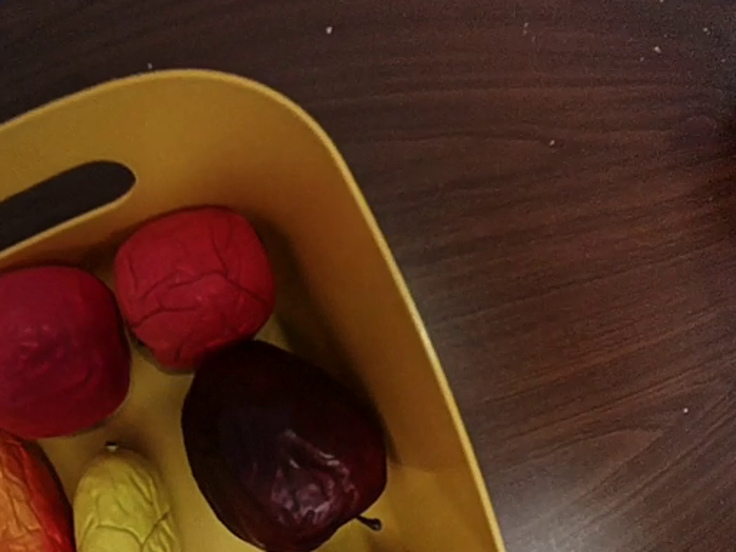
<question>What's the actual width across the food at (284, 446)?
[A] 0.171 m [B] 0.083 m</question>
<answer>B</answer>
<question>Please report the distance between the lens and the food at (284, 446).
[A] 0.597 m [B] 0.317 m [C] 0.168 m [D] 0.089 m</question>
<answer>C</answer>
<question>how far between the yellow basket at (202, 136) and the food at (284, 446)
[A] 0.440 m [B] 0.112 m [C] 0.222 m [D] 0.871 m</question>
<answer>B</answer>
